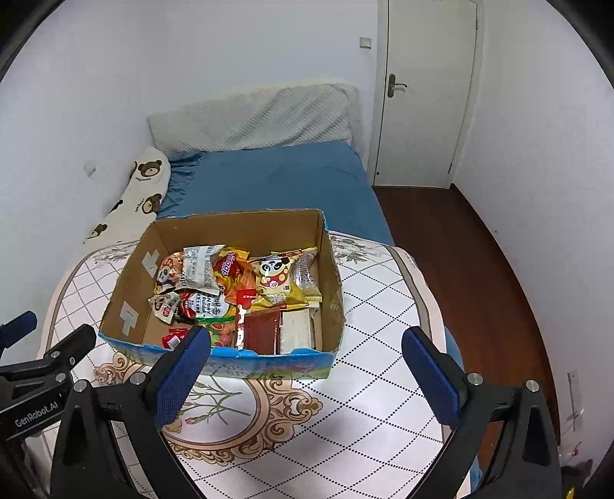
What's the z-distance of the surface at column 240, row 246 from the camera?
Options: 88 inches | 41 inches | 19 inches | 193 inches

19 inches

Let me know the depth of the dark red flat pack seen at column 260, row 330.
Options: 14 inches | 10 inches

14 inches

Report the depth value at the silver packet seen at column 199, row 267.
Options: 2 inches | 8 inches | 15 inches | 4 inches

15 inches

What's the range from the camera to the blue sheet seen at column 275, row 181?
Options: 33 inches | 54 inches

54 inches

Is the yellow panda bag seen at column 274, row 280 or the white door seen at column 426, row 93 the nearer one?
Options: the yellow panda bag | the white door

the yellow panda bag

